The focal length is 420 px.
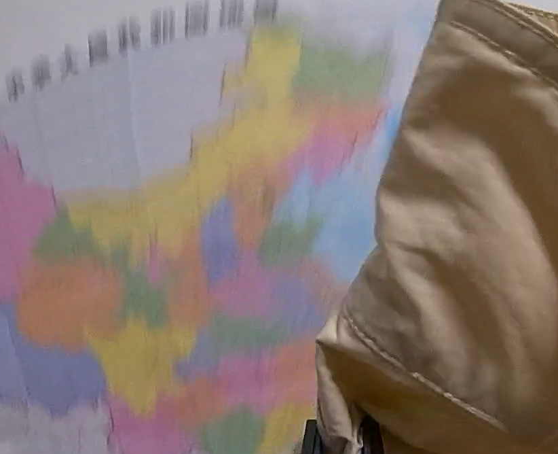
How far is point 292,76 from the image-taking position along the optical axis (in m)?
0.46

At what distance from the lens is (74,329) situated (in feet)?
1.49

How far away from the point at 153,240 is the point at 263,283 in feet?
0.45

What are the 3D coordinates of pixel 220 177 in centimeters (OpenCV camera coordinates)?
(-6.7, -5.7, 47.3)

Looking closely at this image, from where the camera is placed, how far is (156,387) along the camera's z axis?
44.8cm

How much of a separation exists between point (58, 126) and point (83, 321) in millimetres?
254

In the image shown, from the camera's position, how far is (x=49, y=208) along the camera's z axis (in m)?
0.47

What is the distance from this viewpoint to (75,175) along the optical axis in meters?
0.48

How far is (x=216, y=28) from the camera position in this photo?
46.7 centimetres

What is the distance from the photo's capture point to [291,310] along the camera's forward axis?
459 mm

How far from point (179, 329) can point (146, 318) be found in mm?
41

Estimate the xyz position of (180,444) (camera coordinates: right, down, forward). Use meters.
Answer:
(-0.125, 0.250, 0.440)

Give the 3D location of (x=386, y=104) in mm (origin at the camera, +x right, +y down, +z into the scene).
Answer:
(117, -144, 453)

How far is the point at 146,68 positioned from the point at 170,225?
0.20 m

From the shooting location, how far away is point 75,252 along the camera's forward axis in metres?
0.47

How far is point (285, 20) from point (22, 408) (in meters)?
0.59

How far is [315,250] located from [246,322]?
11.1 cm

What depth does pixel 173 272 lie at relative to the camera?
46.4 centimetres
